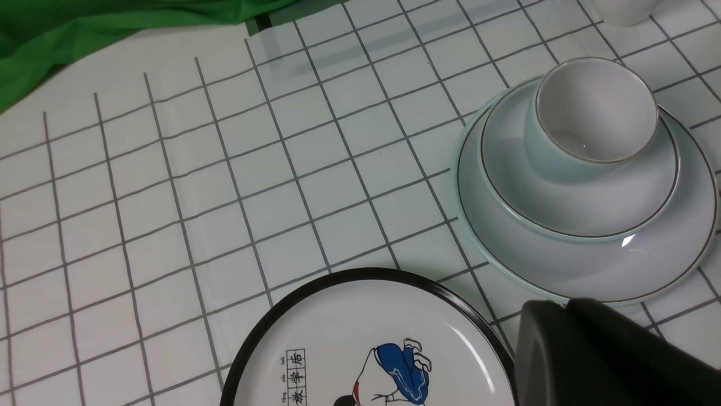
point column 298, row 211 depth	39.5 cm
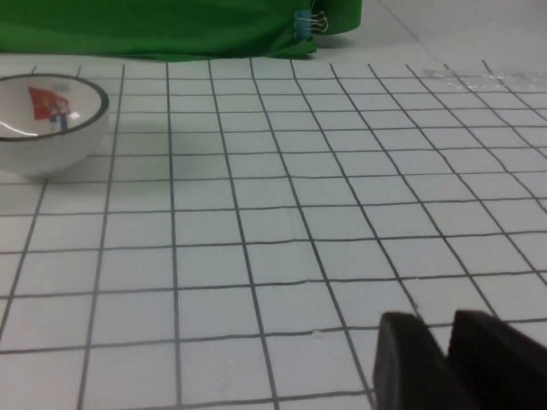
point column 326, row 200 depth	41.5 cm
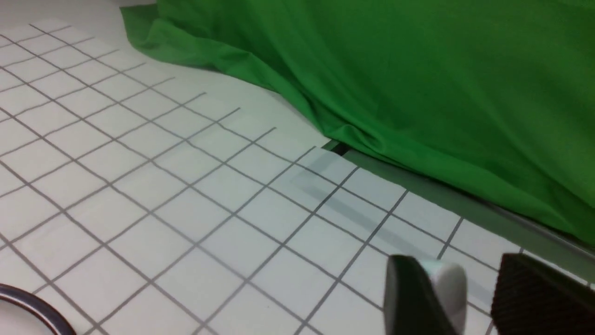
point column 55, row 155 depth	35.7 cm
